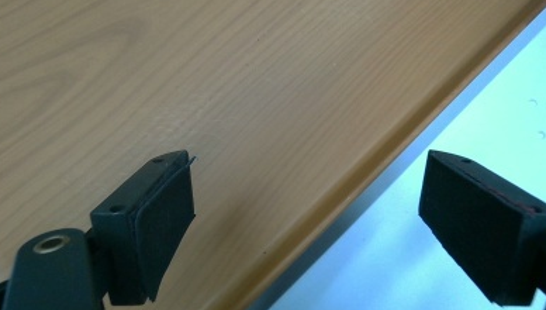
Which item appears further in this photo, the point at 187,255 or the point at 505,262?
the point at 187,255

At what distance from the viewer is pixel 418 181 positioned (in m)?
0.131

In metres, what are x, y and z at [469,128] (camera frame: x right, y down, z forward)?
(0.089, -0.012, 0.136)

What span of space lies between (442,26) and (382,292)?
0.421ft

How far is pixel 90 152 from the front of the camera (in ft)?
0.427

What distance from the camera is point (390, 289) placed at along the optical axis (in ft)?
0.401

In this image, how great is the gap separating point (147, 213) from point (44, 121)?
101 millimetres

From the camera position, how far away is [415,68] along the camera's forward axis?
0.143 m

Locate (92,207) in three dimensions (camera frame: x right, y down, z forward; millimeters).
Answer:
(-74, 22, 125)

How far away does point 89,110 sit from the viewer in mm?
134

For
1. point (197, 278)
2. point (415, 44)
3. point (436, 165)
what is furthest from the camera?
point (415, 44)

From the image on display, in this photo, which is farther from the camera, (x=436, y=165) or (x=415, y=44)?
(x=415, y=44)

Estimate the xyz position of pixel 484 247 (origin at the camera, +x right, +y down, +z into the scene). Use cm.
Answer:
(5.0, 2.2, 7.2)

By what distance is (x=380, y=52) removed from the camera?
5.69 inches

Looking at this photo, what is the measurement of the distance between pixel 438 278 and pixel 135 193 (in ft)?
0.394

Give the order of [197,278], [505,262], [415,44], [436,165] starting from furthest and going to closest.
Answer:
1. [415,44]
2. [197,278]
3. [436,165]
4. [505,262]

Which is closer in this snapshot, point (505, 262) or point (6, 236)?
point (505, 262)

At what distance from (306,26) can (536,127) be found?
117mm

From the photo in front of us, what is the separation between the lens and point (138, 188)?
0.072 m

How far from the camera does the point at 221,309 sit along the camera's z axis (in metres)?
0.118

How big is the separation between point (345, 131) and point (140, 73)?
0.316ft

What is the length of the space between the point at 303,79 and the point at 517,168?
0.103 m

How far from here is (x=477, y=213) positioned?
73 mm
